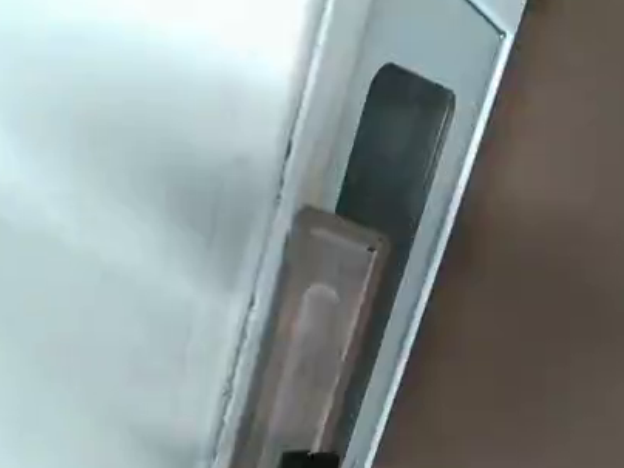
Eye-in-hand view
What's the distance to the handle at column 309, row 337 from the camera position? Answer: The range from the camera to the handle at column 309, row 337 is 170 mm.
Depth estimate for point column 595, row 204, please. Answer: In camera coordinates, point column 595, row 204 has a depth of 285 mm.
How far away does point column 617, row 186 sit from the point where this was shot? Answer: Relative to the camera, point column 617, row 186 sits at a depth of 279 mm.
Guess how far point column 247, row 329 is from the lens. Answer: In camera coordinates, point column 247, row 329 has a depth of 167 mm.
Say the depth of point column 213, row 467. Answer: In camera coordinates, point column 213, row 467 has a depth of 179 mm.
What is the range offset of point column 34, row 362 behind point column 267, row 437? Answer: The difference in camera distance, point column 34, row 362 minus point column 267, row 437, is 36 mm.
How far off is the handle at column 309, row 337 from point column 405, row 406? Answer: Point column 405, row 406 and the handle at column 309, row 337 sit about 196 mm from each other.
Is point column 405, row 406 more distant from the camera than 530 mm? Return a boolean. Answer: False
